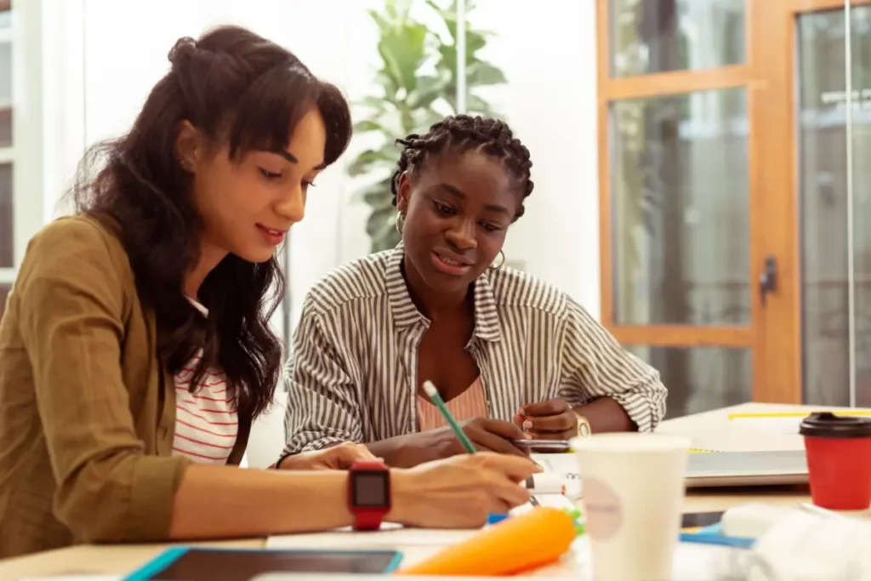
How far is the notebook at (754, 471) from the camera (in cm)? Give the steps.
Edges: (687, 469), (807, 467)
Real size: about 15.4 cm
Apparent size = sqrt((807 - 687)^2 + (469 - 467)^2) = 120 px
Focal length: about 1030 px
Distance = focal length * real size / apparent size = 1030 * 15.4 / 120 = 132.2 cm
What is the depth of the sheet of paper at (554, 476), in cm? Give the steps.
Edges: (528, 482), (580, 482)
Real size: about 7.2 cm
Apparent size = 580 - 528 = 52 px
Distance = focal length * real size / apparent size = 1030 * 7.2 / 52 = 142.6 cm
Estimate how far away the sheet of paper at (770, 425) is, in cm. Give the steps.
Edges: (729, 421), (801, 421)
Real size: about 14.1 cm
Apparent size = 801 - 729 = 72 px
Distance = focal length * real size / apparent size = 1030 * 14.1 / 72 = 201.7 cm
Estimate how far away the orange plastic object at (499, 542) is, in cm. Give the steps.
Edges: (409, 574), (575, 511)
Real size: about 15.5 cm
Apparent size = sqrt((575 - 409)^2 + (574 - 511)^2) = 178 px
Distance = focal length * real size / apparent size = 1030 * 15.5 / 178 = 89.7 cm
